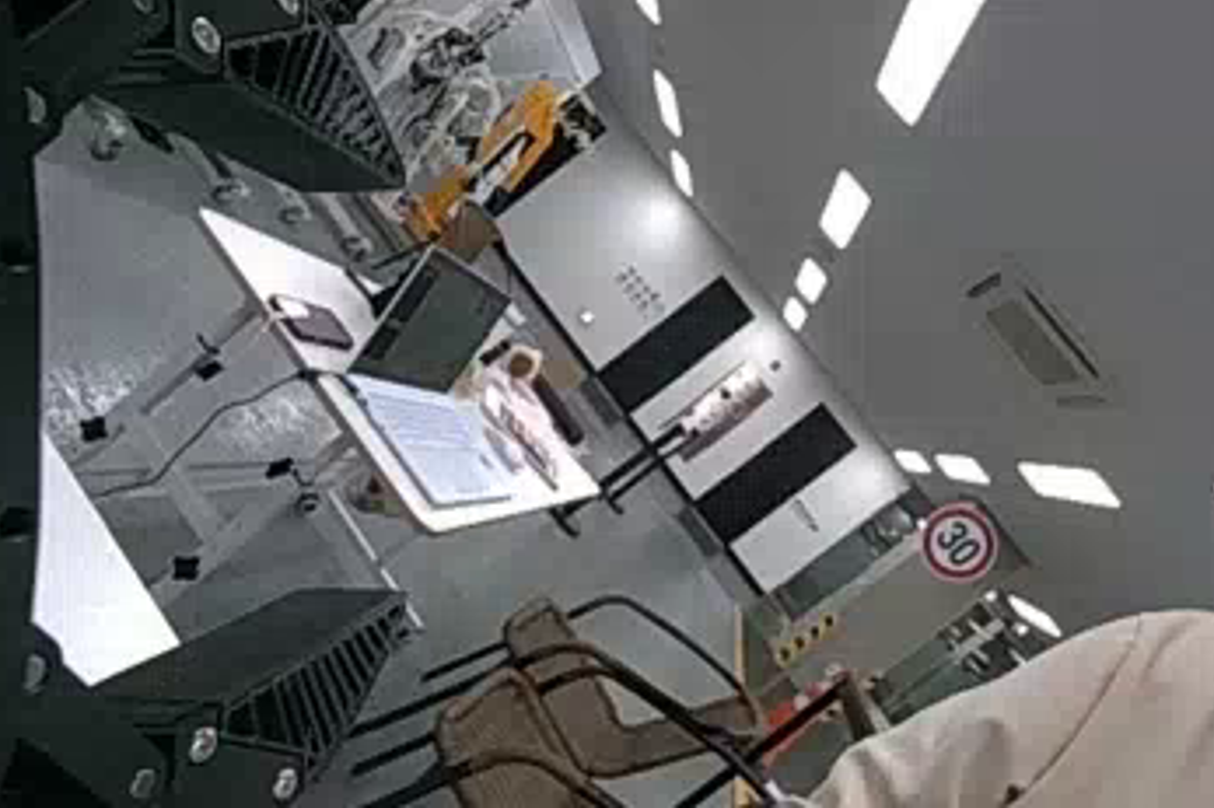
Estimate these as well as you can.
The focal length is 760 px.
Out of the red-rimmed round sign at 960,536 and the phone at 313,323, closest to the camera is the phone.
The width of the red-rimmed round sign at 960,536 is 0.46 metres.
